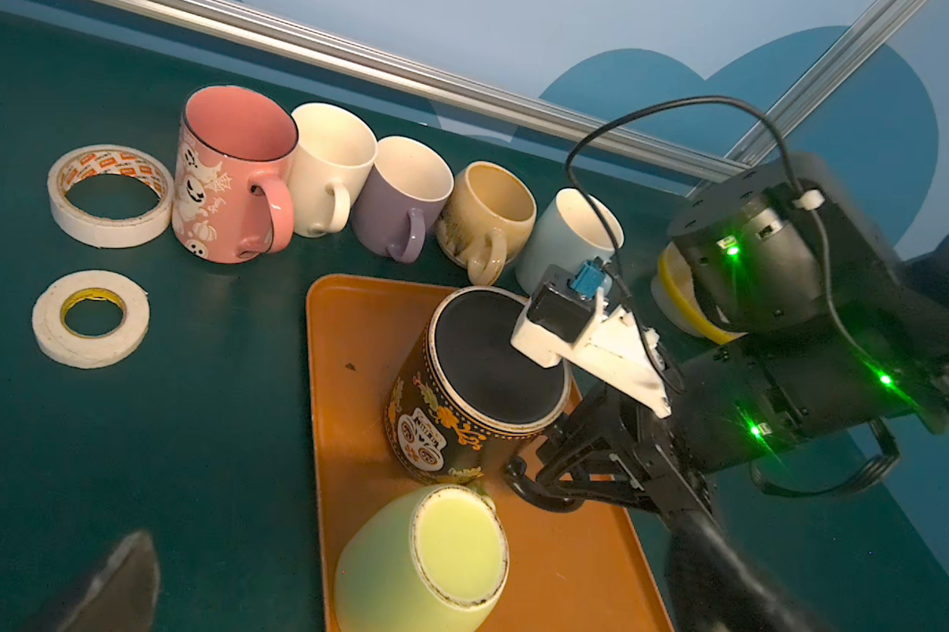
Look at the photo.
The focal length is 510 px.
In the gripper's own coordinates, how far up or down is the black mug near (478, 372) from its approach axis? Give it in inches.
Down 5.1in
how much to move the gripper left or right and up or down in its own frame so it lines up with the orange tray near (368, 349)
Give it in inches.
Left 1.4in, down 7.2in
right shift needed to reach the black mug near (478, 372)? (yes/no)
Yes
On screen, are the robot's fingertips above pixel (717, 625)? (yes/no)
Yes
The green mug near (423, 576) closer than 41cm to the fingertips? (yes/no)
Yes
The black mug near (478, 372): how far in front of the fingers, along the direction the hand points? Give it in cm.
19.5cm
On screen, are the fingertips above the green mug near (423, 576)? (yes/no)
Yes
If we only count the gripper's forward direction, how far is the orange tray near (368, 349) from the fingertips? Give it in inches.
11.3in
